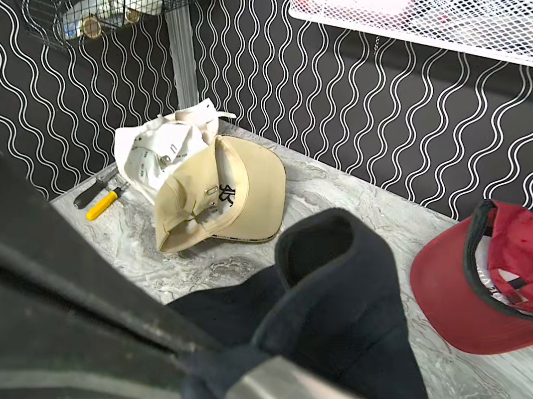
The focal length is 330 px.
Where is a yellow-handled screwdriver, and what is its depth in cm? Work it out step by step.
Pixel: (111, 197)
Edges: (88, 219), (120, 188)
Apparent size = sqrt((120 - 88)^2 + (219 - 188)^2) = 45 px
True size: about 8.8 cm
Distance = focal length * true size / apparent size = 330 * 8.8 / 45 = 64.5 cm
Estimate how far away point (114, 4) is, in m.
0.572
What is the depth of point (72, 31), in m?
0.553
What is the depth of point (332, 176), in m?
0.741
